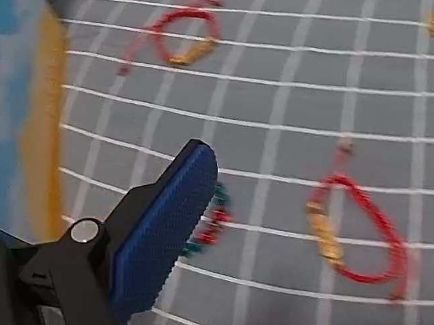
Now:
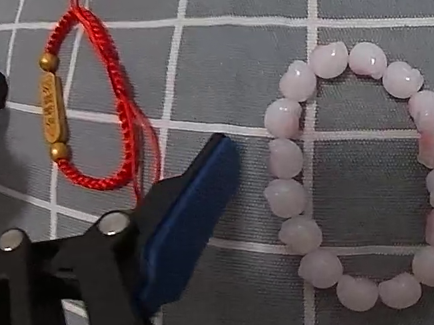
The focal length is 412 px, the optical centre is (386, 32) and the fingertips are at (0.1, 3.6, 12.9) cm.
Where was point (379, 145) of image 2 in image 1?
out of view
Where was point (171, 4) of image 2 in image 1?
[406, 180]
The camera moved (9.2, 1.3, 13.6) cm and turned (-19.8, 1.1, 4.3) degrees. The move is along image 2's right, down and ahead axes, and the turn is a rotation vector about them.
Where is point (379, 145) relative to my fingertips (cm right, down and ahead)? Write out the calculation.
Same point in image 1: out of view, so can't triangulate
Estimated depth: about 12.1 cm
Right of the camera = (x - centre x) * depth / focal length = (379 - 386) * 12.1 / 412 = -0.2 cm
Down from the camera = (y - centre y) * depth / focal length = (145 - 32) * 12.1 / 412 = 3.3 cm
From the fingertips = (right, down, depth) - fingertips = (-0.2, 3.3, 12.1) - (0.1, 3.6, 12.9) = (-0.3, -0.3, -0.8) cm
Between the fingers? yes
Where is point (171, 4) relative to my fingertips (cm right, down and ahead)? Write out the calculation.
Same point in image 1: (406, 180)
Lens distortion: too large to triangulate
Estimated depth: about 13.6 cm
Right of the camera: about -7.9 cm
Down from the camera: about -1.0 cm
From the fingertips = (right, down, depth) - fingertips = (-7.9, -1.0, 13.6) - (0.1, 3.6, 12.9) = (-8.0, -4.6, 0.7) cm
Between the fingers? no
